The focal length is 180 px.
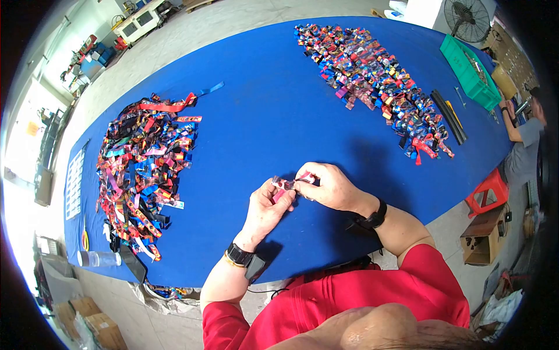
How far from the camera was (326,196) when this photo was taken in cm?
31.0

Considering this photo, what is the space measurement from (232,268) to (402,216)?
372 mm

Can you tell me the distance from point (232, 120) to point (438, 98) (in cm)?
76.8

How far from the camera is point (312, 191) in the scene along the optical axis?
0.327 meters

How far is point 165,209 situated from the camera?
45.3 centimetres

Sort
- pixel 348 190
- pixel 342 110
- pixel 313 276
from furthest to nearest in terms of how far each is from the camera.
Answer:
pixel 342 110 → pixel 313 276 → pixel 348 190

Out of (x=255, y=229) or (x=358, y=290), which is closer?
(x=358, y=290)

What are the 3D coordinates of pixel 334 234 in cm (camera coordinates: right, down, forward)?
(13.1, 14.7, 37.9)

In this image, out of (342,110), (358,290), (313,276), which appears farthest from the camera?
(342,110)

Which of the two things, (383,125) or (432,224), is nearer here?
(383,125)

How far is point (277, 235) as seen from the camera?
1.307 feet

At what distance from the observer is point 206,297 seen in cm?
31.1

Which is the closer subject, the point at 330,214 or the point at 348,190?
the point at 348,190

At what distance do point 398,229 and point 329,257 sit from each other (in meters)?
0.176

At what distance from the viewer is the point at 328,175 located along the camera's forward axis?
0.316 metres

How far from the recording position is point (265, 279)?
379 mm

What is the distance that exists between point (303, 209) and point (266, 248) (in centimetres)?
12.7

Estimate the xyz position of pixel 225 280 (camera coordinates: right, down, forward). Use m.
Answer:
(-0.111, 0.233, 0.317)

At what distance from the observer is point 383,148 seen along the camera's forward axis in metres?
0.422

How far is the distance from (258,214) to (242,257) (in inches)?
4.02

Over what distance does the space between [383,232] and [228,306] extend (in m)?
0.375

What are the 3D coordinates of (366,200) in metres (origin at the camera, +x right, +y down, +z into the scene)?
(0.164, 0.055, 0.297)

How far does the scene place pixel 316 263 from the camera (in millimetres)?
378
